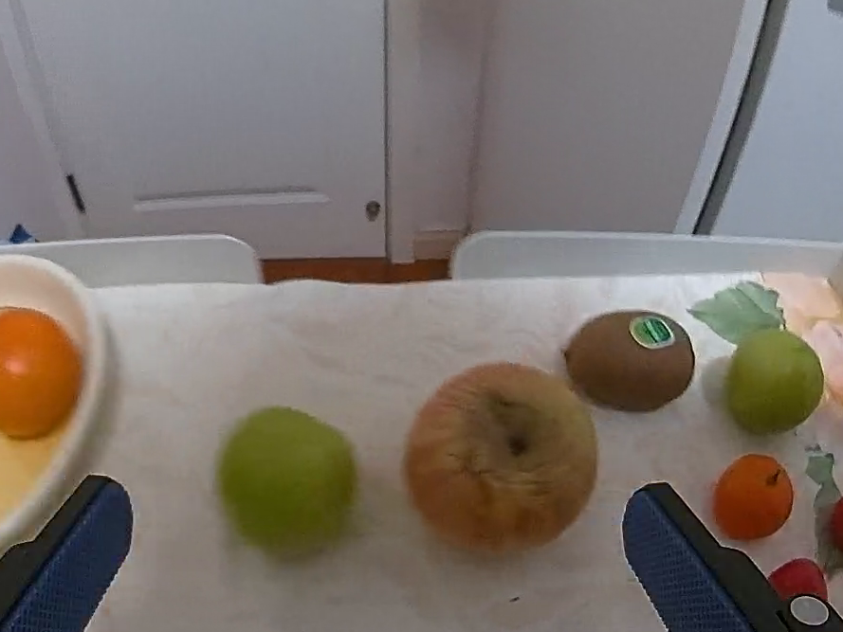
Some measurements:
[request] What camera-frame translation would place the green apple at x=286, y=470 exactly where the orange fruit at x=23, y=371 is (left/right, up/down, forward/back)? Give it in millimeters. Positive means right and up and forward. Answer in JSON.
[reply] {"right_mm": -124, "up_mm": 28, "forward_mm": 27}
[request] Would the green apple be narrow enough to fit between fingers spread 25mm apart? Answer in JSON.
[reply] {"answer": false}
